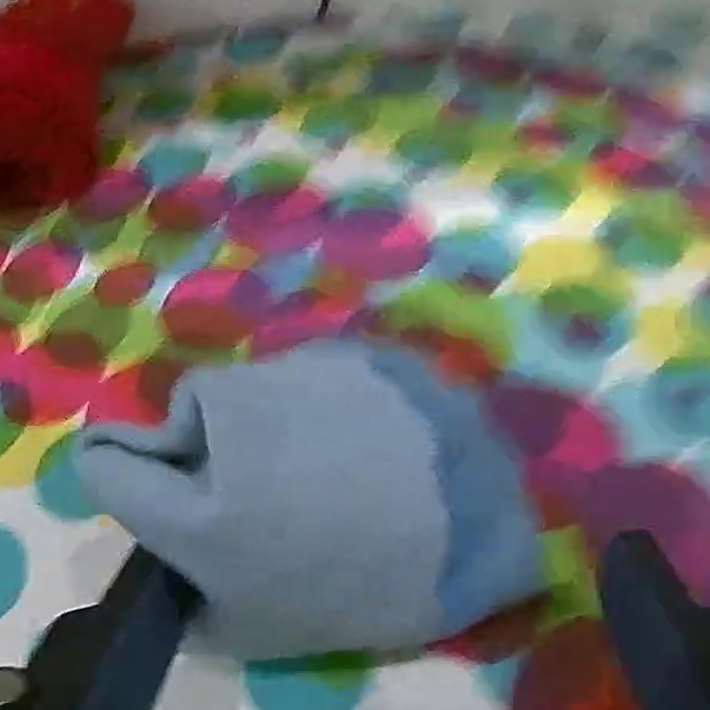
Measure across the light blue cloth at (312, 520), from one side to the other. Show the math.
True size ≈ 5.2 cm
Edge pixels: (275, 356), (342, 649)
Apparent size = √((342 - 275)² + (649 - 356)²) = 301 px
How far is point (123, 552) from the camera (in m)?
0.143
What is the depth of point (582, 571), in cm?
13.6
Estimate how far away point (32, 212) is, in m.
0.214
